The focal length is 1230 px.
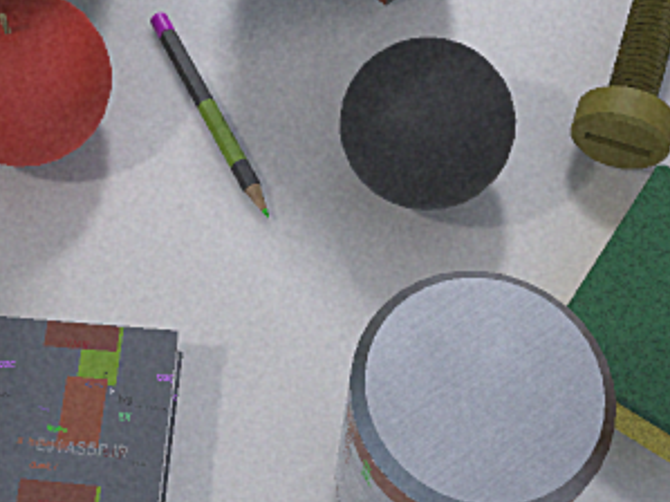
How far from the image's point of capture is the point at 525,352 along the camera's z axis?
36.1 cm

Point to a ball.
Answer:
(426, 124)

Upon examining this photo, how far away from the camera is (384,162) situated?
456 millimetres

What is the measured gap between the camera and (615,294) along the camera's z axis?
1.504 ft

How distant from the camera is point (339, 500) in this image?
1.448 feet

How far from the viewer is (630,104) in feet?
1.58

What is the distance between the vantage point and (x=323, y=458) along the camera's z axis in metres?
0.46
